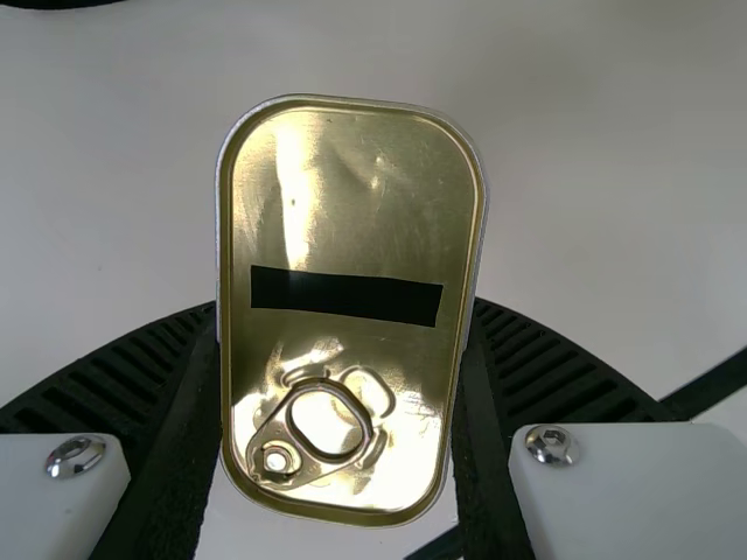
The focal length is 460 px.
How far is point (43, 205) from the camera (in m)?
0.246
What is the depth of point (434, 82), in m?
0.232
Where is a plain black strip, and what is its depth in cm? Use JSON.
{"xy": [347, 296], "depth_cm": 9.7}
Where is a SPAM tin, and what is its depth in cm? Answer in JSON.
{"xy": [350, 211], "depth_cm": 9.4}
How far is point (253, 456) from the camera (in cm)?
10.4
